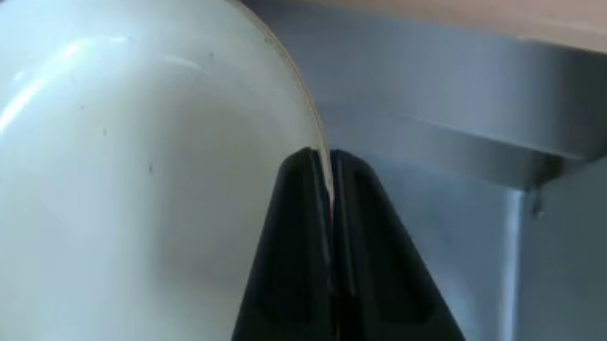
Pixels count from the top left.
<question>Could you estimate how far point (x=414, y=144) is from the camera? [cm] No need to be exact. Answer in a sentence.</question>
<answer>Point (x=414, y=144) lies at roughly 86 cm from the camera.</answer>
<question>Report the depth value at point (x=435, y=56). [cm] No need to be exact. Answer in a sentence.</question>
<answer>In this image, the depth of point (x=435, y=56) is roughly 57 cm.</answer>
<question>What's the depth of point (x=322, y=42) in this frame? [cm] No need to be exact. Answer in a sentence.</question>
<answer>Point (x=322, y=42) lies at roughly 59 cm from the camera.</answer>
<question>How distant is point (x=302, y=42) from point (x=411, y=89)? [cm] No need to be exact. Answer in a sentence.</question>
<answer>A string stretched from point (x=411, y=89) to point (x=302, y=42) would measure 14 cm.</answer>
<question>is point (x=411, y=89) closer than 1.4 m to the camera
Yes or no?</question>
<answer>Yes.</answer>
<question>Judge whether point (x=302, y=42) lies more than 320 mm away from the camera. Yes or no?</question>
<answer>Yes.</answer>
